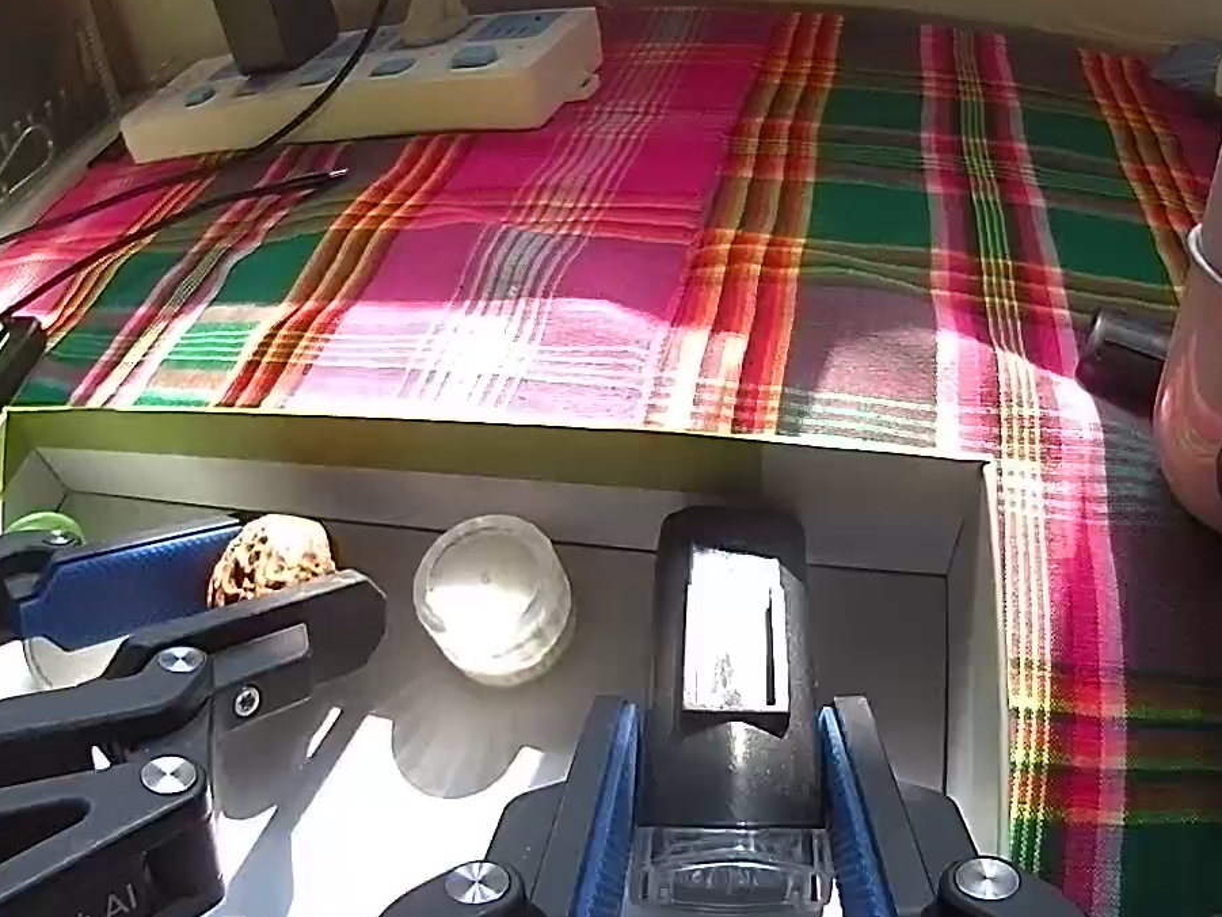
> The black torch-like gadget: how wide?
Something like 2 centimetres.
